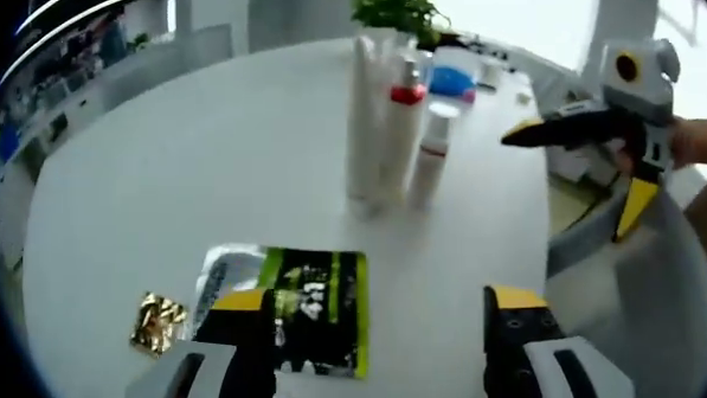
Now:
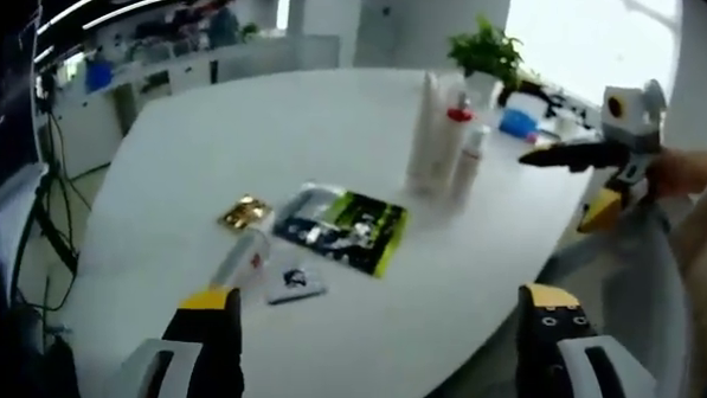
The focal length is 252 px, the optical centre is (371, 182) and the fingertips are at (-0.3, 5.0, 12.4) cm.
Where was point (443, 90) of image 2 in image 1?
[383, 62]
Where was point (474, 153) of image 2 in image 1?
[438, 148]
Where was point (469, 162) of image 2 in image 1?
[432, 162]
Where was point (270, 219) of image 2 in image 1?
[186, 328]
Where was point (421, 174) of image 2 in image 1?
[368, 194]
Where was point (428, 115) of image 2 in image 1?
[365, 101]
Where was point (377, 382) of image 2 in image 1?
out of view
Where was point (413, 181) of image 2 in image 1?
[359, 206]
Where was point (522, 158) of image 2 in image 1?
[504, 139]
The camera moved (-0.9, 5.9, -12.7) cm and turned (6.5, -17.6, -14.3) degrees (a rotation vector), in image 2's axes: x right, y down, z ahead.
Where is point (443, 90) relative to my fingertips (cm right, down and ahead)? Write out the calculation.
Same point in image 1: (383, 62)
Lens distortion: too large to triangulate
Depth ≈ 30.6 cm
Right of the camera ≈ 9.5 cm
Down from the camera ≈ -12.1 cm
From the fingertips = (right, down, depth) - fingertips = (9.5, -12.1, 30.6) - (-0.3, 5.0, 12.4) = (9.8, -17.1, 18.2) cm
Between the fingers? no
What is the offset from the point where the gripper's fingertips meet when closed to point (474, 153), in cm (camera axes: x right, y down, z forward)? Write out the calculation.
Same point in image 1: (438, 148)
Lens distortion: too large to triangulate
Depth ≈ 33.0 cm
Right of the camera ≈ 14.4 cm
Down from the camera ≈ -4.1 cm
From the fingertips = (right, down, depth) - fingertips = (14.4, -4.1, 33.0) - (-0.3, 5.0, 12.4) = (14.7, -9.1, 20.6) cm
Between the fingers? no
